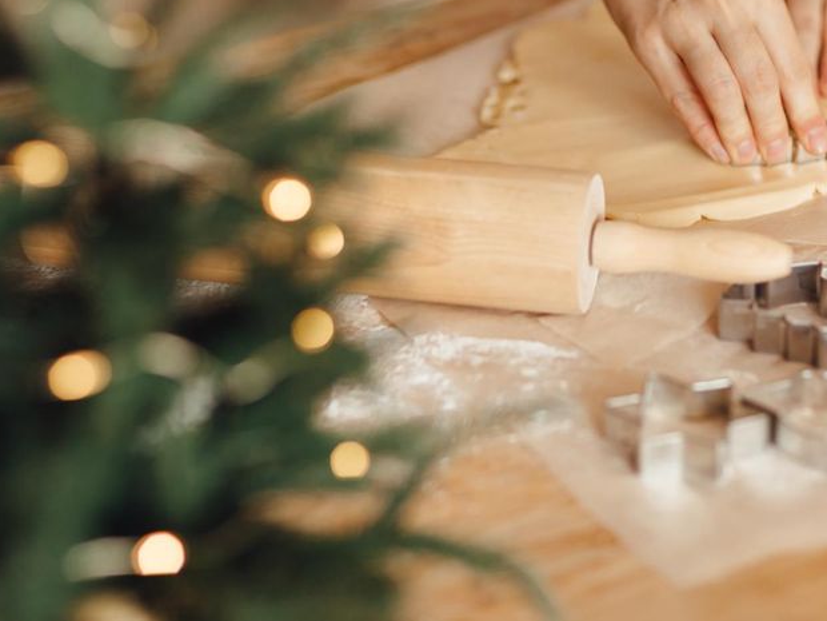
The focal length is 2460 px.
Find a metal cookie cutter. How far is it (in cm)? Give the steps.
Pixel: (684, 429)
Edge pixels: (604, 425), (768, 433)
Size in the image = sqrt((768 - 604)**2 + (433 - 425)**2) = 164 px
Real size ~ 6.6 cm
Distance = focal length * real size / size in the image = 2460 * 6.6 / 164 = 99.0 cm
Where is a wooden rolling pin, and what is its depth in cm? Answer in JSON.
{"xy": [447, 230], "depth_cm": 104.3}
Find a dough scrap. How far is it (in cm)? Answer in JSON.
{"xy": [656, 147], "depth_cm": 123.1}
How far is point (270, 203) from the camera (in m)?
0.840
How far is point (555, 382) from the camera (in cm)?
102.7
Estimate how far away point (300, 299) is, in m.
0.845
